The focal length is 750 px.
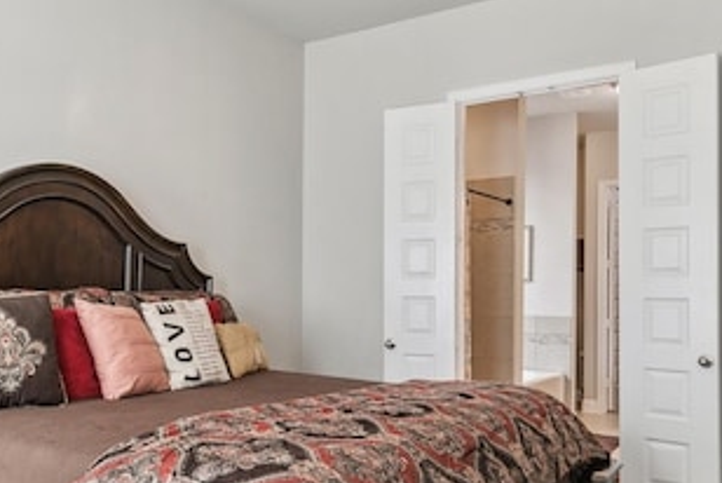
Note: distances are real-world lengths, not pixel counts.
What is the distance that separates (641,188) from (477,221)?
7.03 ft

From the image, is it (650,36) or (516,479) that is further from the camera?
(650,36)

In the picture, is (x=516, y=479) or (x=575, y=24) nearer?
(x=516, y=479)

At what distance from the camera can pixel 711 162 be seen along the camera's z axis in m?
3.63

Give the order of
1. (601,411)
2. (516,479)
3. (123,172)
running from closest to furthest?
1. (516,479)
2. (123,172)
3. (601,411)

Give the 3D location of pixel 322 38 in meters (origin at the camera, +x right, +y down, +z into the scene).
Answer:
(-0.27, -1.29, 4.92)

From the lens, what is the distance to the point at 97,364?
8.56 feet

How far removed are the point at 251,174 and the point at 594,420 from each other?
4106mm

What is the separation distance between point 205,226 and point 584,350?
455 cm

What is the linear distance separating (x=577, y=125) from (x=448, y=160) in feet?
11.0

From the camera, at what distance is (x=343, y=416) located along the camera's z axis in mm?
1856

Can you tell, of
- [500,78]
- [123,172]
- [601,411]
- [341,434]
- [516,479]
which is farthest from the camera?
[601,411]

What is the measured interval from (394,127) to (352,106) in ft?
1.39

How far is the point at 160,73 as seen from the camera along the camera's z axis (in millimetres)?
3834

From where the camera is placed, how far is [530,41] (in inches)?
166

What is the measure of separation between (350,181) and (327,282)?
2.14 feet

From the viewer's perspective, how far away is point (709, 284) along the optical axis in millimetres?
3606

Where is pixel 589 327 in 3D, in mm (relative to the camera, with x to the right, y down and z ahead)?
(2152, 835, 7387)

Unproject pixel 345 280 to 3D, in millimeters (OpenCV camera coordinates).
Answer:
(-109, 250, 4728)

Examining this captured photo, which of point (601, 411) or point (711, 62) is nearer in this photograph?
point (711, 62)

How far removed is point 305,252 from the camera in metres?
4.87

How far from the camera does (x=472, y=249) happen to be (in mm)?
5976

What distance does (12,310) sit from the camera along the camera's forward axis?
2377 millimetres
